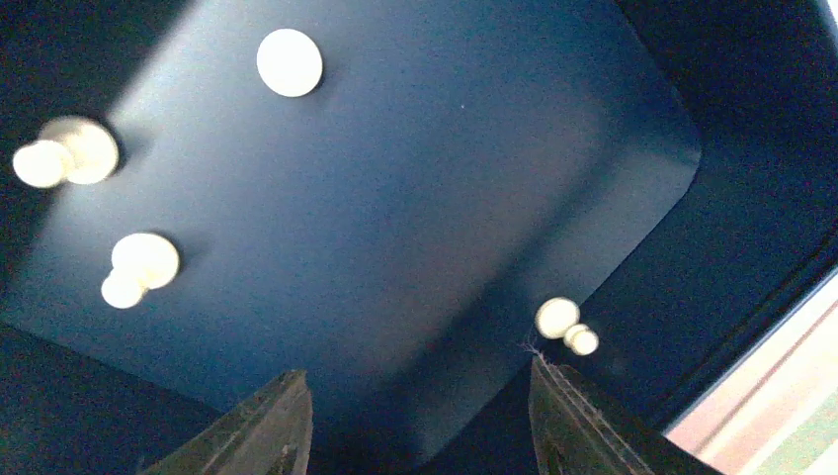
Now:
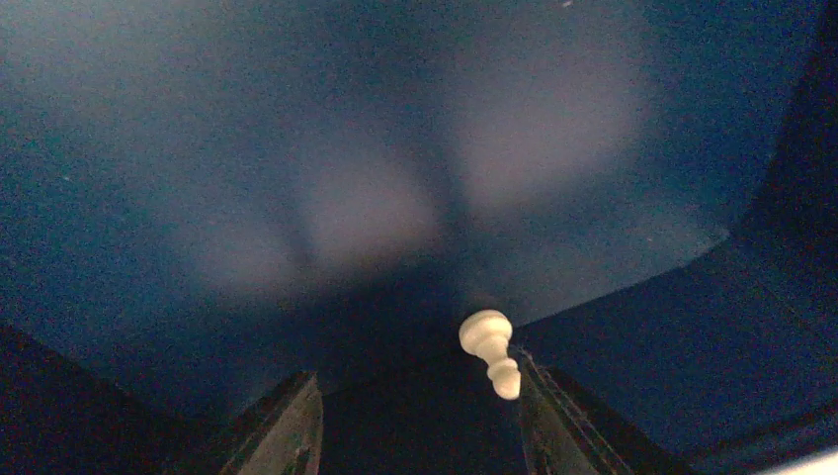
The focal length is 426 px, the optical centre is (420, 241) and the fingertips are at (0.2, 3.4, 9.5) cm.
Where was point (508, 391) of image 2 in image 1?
[584, 347]
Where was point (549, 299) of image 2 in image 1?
[599, 266]
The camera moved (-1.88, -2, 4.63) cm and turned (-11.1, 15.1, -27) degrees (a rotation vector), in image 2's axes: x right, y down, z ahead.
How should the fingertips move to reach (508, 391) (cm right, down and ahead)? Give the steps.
Match in image 1: (584, 347)
Lens distortion: small
Corrected for the turn = (584, 347) rotated by (11.1, -15.1, 27) degrees = (423, 294)
Disparity in y = 294 - 391 = -97 px
Pixels from centre = 294 - 241 = 53 px
Depth = (focal length × move down - pixels from centre × move ahead) / disparity = (426 × (-2) - 53 × 4.63) / (-97) = (-852 - 245.39) / (-97) = -1097.39 / (-97) = 11.3 cm
Right of the camera = (x - centre x) × depth / focal length = (508 - 420) × 11.3 / 426 = 2.3 cm
Down from the camera = (y - centre y) × depth / focal length = (391 - 241) × 11.3 / 426 = 4.0 cm
Offset = (right, down, depth) - fingertips = (2.3, 4.0, 11.3) - (0.2, 3.4, 9.5) = (2.1, 0.6, 1.8) cm
Between the fingers? maybe
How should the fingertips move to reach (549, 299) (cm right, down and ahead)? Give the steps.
Match in image 1: (599, 266)
Lens distortion: small
Corrected for the turn = (599, 266) rotated by (11.1, -15.1, 27) degrees = (471, 235)
Disparity in x = 471 - 549 = -78 px
Pixels from centre = 471 - 420 = 51 px
Depth = (focal length × move right - pixels from centre × move ahead) / disparity = (426 × (-1.88) - 51 × 4.63) / (-78) = (-800.88 - 236.13) / (-78) = -1037.01 / (-78) = 13.3 cm
Right of the camera = (x - centre x) × depth / focal length = (549 - 420) × 13.3 / 426 = 4.0 cm
Down from the camera = (y - centre y) × depth / focal length = (299 - 241) × 13.3 / 426 = 1.8 cm
Offset = (right, down, depth) - fingertips = (4.0, 1.8, 13.3) - (0.2, 3.4, 9.5) = (3.8, -1.6, 3.8) cm
Between the fingers? no
